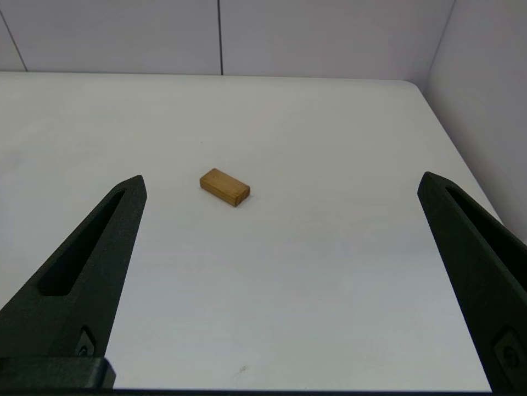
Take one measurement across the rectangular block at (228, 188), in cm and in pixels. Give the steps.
Real size ≈ 6.1 cm
Opposite edges: (203, 175), (245, 198)
Apparent size = √((245 − 203)² + (198 − 175)²) = 48 px
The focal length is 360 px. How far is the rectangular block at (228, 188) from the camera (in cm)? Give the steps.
Depth = focal length × real size / apparent size = 360 × 6.1 / 48 = 45.8 cm
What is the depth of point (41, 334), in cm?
6.6
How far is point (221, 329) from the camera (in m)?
0.31
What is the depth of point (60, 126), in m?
0.57
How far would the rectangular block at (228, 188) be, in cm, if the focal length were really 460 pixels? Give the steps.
Depth = focal length × real size / apparent size = 460 × 6.1 / 48 = 58.5 cm
